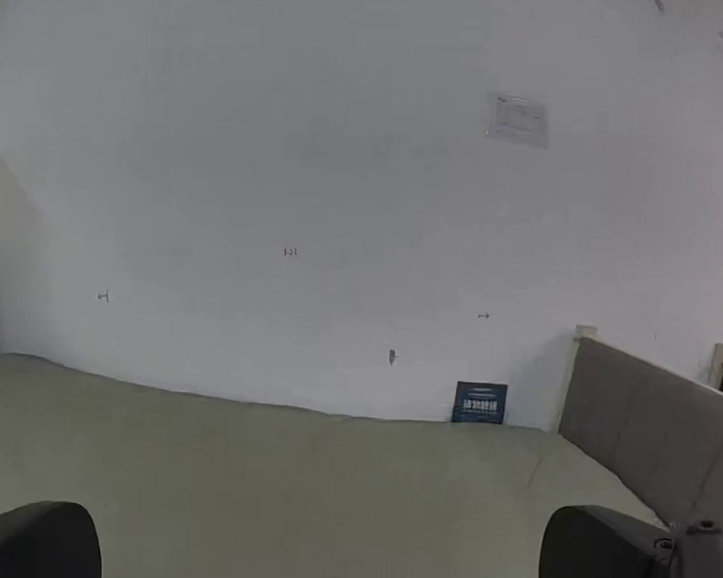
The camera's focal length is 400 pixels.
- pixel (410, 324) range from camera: 117.6 cm
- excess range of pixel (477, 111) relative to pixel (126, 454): 45.2 cm
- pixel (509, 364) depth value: 119.9 cm
